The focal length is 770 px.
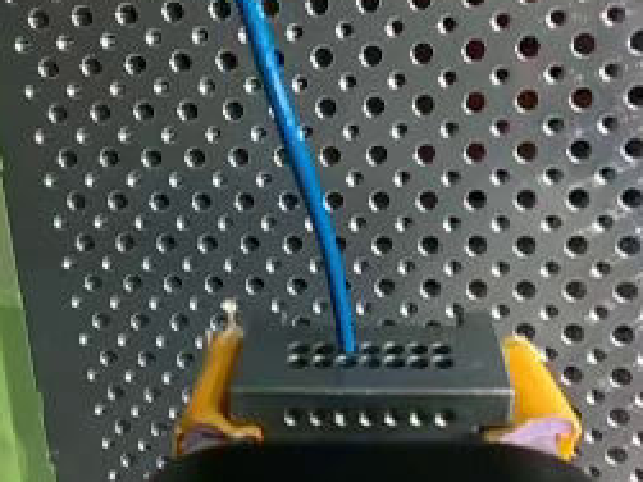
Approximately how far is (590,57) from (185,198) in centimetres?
17.9

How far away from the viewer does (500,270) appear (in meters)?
0.33

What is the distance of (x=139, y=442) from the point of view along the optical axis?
1.319ft

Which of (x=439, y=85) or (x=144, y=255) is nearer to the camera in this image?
(x=439, y=85)

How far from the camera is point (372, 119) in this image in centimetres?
31.4

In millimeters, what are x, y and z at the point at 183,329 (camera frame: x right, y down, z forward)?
(-66, 42, 372)

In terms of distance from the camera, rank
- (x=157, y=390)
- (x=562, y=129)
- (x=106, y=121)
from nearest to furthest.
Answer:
(x=562, y=129), (x=106, y=121), (x=157, y=390)

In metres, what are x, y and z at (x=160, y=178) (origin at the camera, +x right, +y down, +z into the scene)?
(-0.071, -0.028, 0.345)

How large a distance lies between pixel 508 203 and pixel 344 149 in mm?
71

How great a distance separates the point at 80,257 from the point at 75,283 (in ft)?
0.05

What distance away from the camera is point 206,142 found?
334 millimetres

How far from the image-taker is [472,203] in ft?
1.05

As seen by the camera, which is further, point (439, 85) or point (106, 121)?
point (106, 121)

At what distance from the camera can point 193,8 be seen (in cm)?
31.5

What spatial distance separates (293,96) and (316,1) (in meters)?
0.04

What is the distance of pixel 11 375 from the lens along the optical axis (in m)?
0.41

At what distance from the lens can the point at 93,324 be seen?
38.2 centimetres
